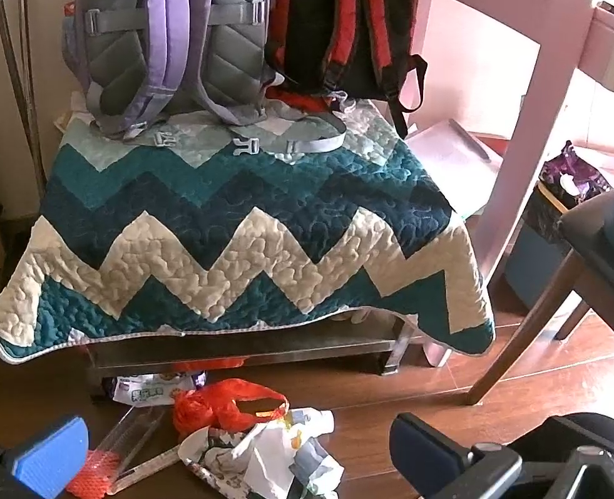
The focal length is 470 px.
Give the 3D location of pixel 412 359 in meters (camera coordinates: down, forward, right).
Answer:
(0.223, 0.948, 0.225)

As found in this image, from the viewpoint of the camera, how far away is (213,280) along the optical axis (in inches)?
24.01

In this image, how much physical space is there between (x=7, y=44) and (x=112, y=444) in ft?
2.521

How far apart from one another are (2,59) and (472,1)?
892mm

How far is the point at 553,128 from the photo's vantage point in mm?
579

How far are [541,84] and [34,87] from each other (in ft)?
2.930

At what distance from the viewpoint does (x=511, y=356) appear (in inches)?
30.32

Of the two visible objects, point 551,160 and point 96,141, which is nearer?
point 96,141

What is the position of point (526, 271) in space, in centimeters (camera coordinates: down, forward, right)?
(4.1, 110.3, 55.9)

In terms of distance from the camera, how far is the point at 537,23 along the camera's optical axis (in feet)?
1.874

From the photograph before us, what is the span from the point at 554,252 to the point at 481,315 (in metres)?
0.403

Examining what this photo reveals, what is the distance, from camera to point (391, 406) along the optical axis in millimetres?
861

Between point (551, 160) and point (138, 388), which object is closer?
point (138, 388)

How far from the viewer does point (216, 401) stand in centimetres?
76.7

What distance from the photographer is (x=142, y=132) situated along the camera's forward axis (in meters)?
0.743

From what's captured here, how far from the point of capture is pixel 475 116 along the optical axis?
3.787ft

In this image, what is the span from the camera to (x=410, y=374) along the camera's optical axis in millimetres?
921

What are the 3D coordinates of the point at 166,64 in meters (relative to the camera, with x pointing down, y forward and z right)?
(-0.283, 0.644, -0.199)

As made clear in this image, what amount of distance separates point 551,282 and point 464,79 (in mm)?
618

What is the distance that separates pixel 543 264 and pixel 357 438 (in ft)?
2.033

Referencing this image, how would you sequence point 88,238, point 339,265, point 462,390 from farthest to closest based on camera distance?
point 462,390 > point 339,265 > point 88,238

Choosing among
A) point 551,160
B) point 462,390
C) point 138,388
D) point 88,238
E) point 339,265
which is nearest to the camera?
point 88,238

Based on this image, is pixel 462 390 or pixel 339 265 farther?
pixel 462 390
